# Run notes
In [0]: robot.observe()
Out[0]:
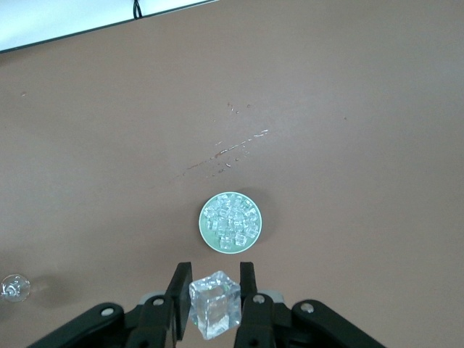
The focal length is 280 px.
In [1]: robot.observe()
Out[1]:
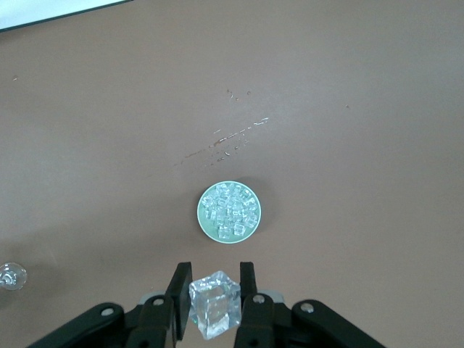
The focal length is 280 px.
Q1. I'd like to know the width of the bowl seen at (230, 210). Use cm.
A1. About 13.5 cm across.

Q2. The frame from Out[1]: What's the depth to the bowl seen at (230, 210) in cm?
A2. Its depth is about 61.3 cm.

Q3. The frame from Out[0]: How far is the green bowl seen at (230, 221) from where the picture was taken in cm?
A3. Somewhere near 62.1 cm.

